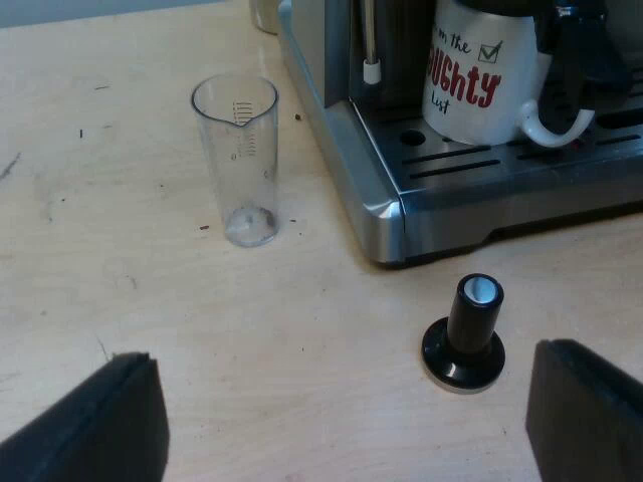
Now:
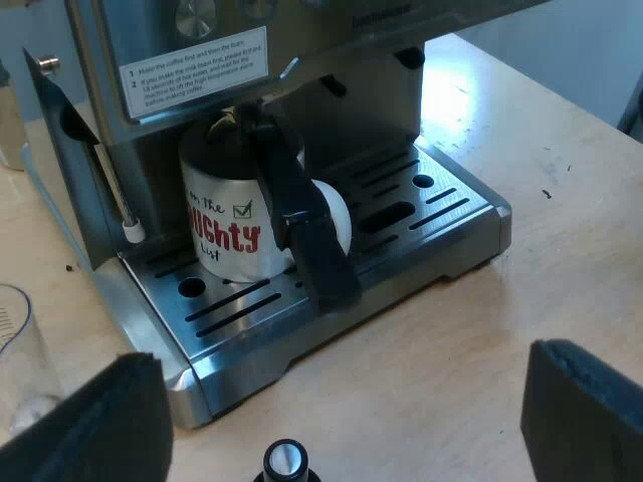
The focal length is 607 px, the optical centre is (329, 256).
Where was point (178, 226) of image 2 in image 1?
[410, 82]
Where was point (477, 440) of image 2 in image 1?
out of view
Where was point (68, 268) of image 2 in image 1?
[297, 117]
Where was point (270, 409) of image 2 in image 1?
[460, 273]
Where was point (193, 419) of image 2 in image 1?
[388, 252]
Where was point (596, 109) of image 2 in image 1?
out of view
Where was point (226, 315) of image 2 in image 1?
[441, 167]
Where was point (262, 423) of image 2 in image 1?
[450, 283]
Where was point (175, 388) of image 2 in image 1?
[380, 215]
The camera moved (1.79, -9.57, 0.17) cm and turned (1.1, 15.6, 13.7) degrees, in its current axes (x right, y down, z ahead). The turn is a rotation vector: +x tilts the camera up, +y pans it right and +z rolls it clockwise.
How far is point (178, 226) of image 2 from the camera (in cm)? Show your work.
Match in image 1: (410, 82)
Lens distortion: small
Without the rotation = (410, 82) rotated by (-1.1, -15.6, -13.7) degrees = (203, 98)
Disparity in y = 98 - 226 = -128 px
Pixels from centre = 98 - 256 = -158 px
Depth = (focal length * move down - pixels from centre * move ahead) / disparity = (607 * (-9.57) - (-158) * 0.17) / (-128) = (-5808.99 - (-26.86)) / (-128) = -5782.13 / (-128) = 45.2 cm
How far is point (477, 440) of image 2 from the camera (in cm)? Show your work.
Match in image 1: out of view, so can't triangulate
Estimated depth ≈ 42.3 cm
